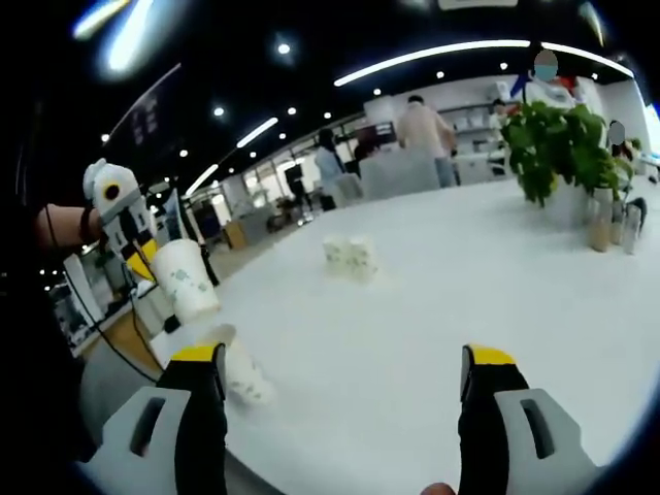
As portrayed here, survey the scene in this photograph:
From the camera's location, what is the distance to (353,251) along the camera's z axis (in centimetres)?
42.2

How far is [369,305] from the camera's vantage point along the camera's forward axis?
35.6 centimetres

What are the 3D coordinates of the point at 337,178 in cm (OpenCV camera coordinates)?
(-3.7, -85.0, 249.6)

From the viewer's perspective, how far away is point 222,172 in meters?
5.13

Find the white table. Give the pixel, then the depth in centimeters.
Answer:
(432, 310), 28.9 centimeters

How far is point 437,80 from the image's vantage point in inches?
135.80

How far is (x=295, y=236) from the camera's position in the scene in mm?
1036

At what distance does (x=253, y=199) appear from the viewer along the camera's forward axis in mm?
5193

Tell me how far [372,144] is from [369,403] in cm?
317.0

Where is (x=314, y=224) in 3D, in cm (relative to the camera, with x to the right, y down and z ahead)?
(-14.3, -14.2, 115.8)

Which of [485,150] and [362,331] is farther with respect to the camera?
[485,150]

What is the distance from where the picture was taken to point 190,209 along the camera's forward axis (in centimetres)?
484.1

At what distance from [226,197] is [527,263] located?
6.26 metres

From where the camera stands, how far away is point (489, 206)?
0.58m

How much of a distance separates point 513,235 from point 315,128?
18.936 feet

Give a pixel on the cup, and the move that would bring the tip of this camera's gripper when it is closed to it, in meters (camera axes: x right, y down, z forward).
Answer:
[186, 279], offset (-0.165, -0.026, 0.050)

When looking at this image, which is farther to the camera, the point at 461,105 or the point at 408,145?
the point at 461,105

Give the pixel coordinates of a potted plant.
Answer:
(557, 145)

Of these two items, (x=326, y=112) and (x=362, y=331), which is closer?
(x=362, y=331)

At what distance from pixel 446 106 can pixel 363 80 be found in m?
1.87
